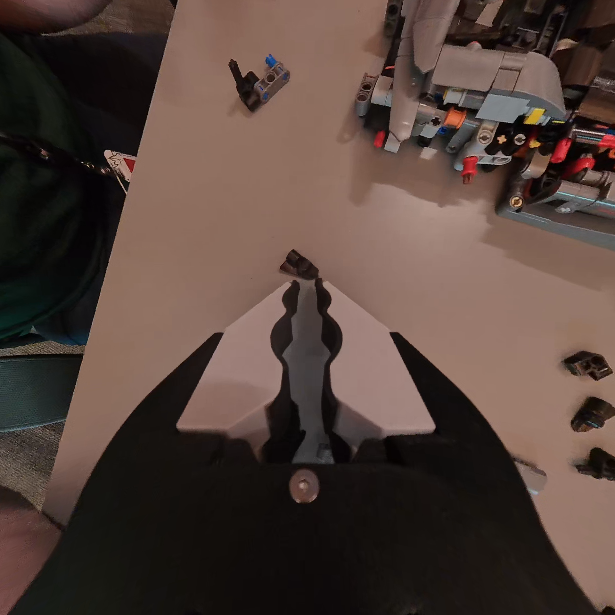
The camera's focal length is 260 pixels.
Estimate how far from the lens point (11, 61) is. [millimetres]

246 mm.

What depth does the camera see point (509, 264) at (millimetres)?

151 mm.

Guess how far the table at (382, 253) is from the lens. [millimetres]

159 mm.

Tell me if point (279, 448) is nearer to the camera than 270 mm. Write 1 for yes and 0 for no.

1

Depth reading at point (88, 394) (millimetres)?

179 mm.

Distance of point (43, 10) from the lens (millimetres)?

249 mm.

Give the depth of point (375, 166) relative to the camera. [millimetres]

158 mm.

